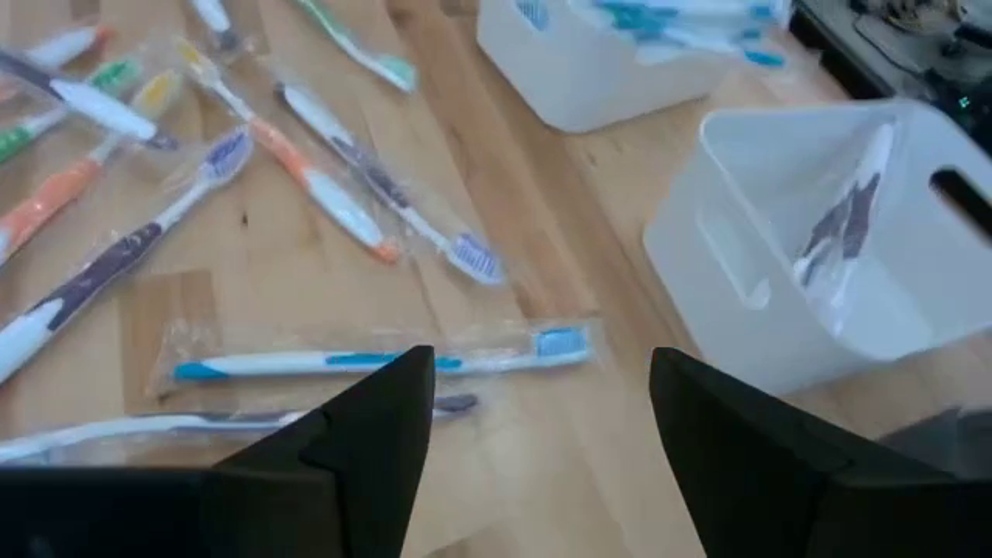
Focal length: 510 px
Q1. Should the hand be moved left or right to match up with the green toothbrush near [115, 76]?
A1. That's left.

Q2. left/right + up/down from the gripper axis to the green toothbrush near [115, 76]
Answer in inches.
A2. Move 8.4 in to the left and 2.5 in up.

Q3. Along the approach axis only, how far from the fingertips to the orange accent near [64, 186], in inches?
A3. That'd be 5.6 in.

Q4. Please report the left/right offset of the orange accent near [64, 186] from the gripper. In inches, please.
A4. 8.5 in to the left, roughly.

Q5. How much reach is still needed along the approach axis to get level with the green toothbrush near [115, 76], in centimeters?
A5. 18.9 cm in the pointing direction.

